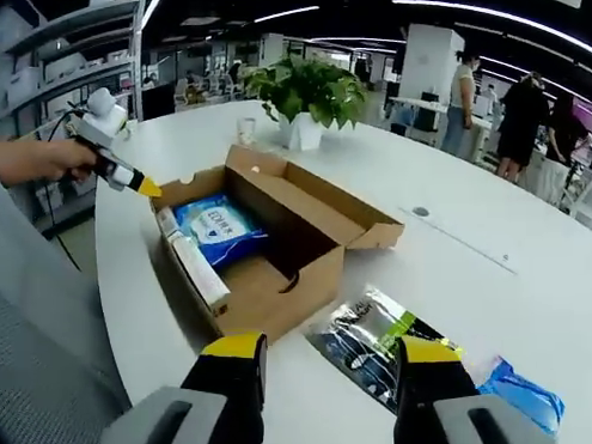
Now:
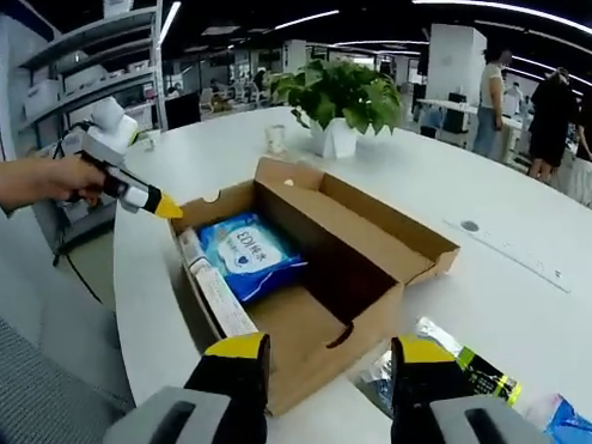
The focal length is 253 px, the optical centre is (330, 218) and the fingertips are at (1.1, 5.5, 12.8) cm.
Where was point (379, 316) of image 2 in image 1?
[325, 277]
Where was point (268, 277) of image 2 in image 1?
[234, 245]
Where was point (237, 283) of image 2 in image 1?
[208, 250]
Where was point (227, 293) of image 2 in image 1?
[200, 255]
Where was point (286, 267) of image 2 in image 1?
[249, 238]
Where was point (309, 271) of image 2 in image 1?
[268, 242]
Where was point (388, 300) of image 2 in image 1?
[331, 263]
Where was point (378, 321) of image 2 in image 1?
[324, 281]
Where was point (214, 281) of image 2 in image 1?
[189, 249]
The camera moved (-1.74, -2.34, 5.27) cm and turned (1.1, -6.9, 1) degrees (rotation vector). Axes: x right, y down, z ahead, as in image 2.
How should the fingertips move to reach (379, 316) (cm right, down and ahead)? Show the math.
Match in image 1: (325, 277)
Lens distortion: too large to triangulate
Depth: about 21.0 cm
Right of the camera: about 4.4 cm
Down from the camera: about 8.6 cm
Offset = (right, down, depth) - fingertips = (4.4, 8.6, 21.0) - (1.1, 5.5, 12.8) = (3.3, 3.1, 8.2) cm
Would closing now pinch that exact spot? no
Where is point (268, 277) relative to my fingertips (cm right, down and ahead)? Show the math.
Match in image 1: (234, 245)
Lens distortion: small
Corrected for the turn = (234, 245) rotated by (-1.1, 6.9, -1) degrees = (268, 250)
Disparity in y = 250 - 277 = -27 px
Pixels from centre = 250 - 218 = 32 px
Depth = (focal length * move down - pixels from centre * move ahead) / disparity = (253 * (-2.34) - 32 * 5.27) / (-27) = (-592.02 - 168.64) / (-27) = -760.66 / (-27) = 28.2 cm
Right of the camera: about -7.1 cm
Down from the camera: about 6.7 cm
Offset = (right, down, depth) - fingertips = (-7.1, 6.7, 28.2) - (1.1, 5.5, 12.8) = (-8.2, 1.2, 15.4) cm
Would closing now pinch that exact spot? no
